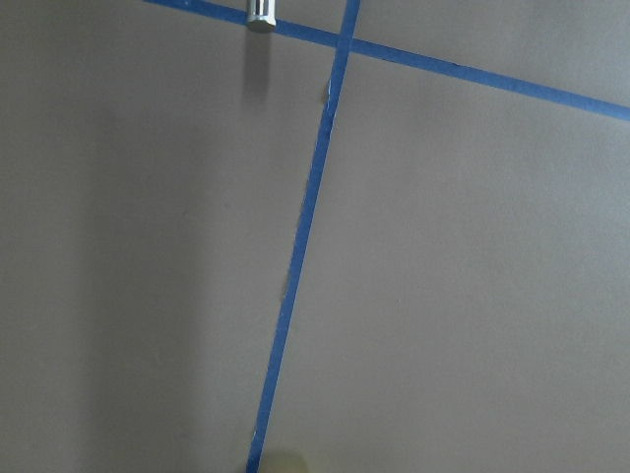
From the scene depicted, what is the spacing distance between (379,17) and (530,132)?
0.149m

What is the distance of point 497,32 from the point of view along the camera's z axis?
349mm

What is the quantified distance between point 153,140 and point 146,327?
0.477ft

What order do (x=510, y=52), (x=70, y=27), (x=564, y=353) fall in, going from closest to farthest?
(x=70, y=27) < (x=510, y=52) < (x=564, y=353)

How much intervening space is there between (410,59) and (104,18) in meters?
0.226

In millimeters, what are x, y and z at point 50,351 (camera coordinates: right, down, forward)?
(-208, 91, 356)

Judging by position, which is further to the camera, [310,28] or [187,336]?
[187,336]

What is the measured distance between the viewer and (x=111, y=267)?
351 mm

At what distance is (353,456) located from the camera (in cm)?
38.8

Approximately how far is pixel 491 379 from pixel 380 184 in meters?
0.194

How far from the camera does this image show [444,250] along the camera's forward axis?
1.213 feet

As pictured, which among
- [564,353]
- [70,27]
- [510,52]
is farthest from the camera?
[564,353]

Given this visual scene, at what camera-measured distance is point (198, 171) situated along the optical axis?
0.346 meters

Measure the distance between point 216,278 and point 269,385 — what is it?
10.0cm

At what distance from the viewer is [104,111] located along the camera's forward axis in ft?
1.098

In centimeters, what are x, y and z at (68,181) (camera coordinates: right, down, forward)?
(-18.5, -4.0, 33.9)

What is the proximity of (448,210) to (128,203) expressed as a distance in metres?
0.249

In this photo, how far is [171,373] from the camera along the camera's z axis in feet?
1.201

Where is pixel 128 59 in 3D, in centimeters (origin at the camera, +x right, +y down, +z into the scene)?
(-13.7, -12.8, 33.1)

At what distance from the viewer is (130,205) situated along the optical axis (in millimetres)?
345

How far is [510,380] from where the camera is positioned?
0.390m

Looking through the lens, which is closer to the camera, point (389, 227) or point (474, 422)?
point (389, 227)

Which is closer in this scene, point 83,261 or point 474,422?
point 83,261
